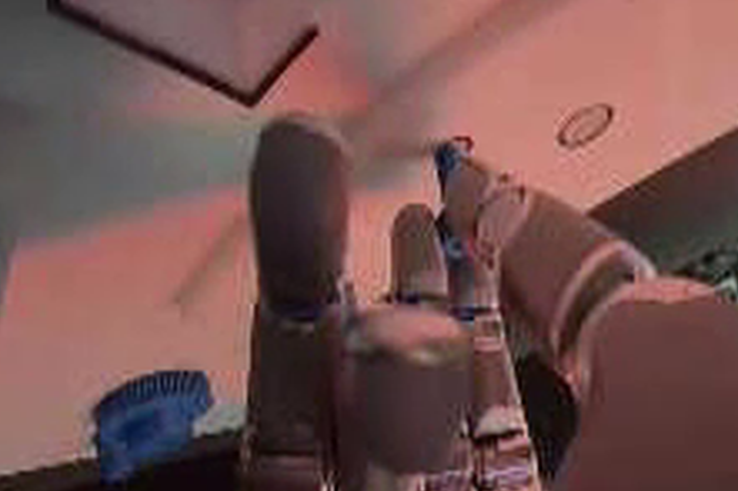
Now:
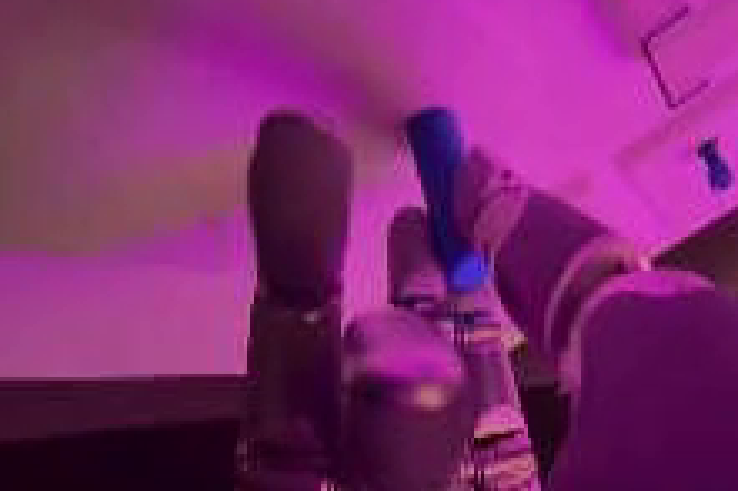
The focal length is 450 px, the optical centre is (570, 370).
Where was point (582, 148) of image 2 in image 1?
[209, 187]
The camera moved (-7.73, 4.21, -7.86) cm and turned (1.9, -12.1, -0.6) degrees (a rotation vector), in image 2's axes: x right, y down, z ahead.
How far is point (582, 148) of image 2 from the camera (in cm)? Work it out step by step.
Match in image 1: (209, 187)
Lens distortion: too large to triangulate
Estimated depth ≈ 18.8 cm
